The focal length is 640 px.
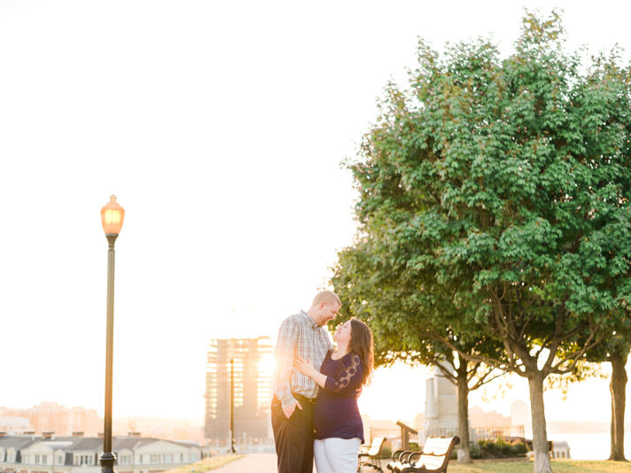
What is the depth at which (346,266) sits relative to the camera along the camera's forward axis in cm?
1688

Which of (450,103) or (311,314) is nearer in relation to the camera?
(311,314)

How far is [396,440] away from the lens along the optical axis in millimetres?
28947

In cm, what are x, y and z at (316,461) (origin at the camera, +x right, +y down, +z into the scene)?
(1, 179, 509)

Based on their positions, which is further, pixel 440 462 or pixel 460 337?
pixel 460 337

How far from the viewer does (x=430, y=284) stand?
15574 millimetres

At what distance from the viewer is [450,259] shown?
14020 millimetres

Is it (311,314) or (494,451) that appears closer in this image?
(311,314)

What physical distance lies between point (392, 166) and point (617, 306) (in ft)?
19.8

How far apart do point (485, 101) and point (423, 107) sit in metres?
1.51

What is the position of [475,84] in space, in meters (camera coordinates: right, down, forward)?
(3.83, -3.64, 15.39)

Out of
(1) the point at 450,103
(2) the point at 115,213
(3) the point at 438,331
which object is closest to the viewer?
(2) the point at 115,213

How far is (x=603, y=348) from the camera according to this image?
21284 millimetres

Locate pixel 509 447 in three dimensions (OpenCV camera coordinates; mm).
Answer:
(7549, 8239, 25083)

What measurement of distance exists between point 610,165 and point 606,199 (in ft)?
2.59

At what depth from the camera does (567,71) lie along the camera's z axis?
15.5 m

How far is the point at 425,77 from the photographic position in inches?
621

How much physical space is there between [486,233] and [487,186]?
1.00m

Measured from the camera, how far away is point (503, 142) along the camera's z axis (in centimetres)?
1424

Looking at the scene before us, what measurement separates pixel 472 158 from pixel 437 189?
5.20 ft

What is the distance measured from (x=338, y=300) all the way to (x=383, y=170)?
35.2 ft

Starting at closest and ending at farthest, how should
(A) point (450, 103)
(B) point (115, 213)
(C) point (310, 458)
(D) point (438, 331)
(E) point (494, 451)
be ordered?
(C) point (310, 458) < (B) point (115, 213) < (A) point (450, 103) < (D) point (438, 331) < (E) point (494, 451)

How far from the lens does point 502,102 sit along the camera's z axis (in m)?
14.4
